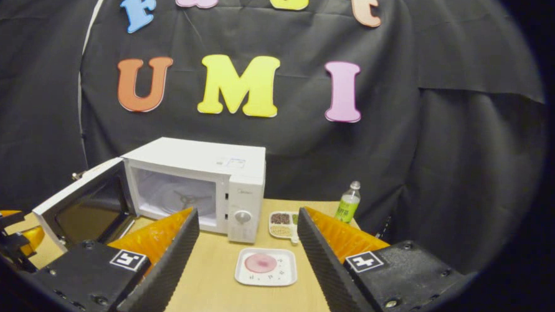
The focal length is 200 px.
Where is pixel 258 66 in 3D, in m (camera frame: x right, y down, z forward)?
(-0.074, -0.442, 0.788)

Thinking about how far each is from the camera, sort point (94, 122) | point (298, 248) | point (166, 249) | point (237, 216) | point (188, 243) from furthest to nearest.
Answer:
point (94, 122), point (298, 248), point (237, 216), point (188, 243), point (166, 249)

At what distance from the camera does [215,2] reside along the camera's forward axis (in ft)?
2.147

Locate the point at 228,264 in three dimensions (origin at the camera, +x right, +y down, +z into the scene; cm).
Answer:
(-11.3, 33.6, 45.1)

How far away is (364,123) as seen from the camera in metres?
0.867

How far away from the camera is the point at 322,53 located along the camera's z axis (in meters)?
0.779

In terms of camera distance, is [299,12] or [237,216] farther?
[299,12]

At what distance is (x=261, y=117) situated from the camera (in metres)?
0.851

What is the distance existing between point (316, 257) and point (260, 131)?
789mm

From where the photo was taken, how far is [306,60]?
78.8 cm

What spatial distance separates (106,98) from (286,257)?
107.2cm

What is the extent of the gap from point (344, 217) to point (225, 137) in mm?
620

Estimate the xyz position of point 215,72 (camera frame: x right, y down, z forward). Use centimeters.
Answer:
(-26.8, -41.8, 78.0)

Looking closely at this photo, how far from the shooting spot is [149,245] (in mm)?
83

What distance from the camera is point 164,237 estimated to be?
0.097 meters

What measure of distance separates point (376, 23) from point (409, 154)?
2.615ft

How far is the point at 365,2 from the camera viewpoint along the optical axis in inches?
26.73

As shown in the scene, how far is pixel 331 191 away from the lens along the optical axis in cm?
96.0

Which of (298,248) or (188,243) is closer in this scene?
(188,243)

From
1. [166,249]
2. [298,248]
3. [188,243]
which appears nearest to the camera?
[166,249]

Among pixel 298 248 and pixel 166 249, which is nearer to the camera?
pixel 166 249

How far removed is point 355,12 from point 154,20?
103.2cm

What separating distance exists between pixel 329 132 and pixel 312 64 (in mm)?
353
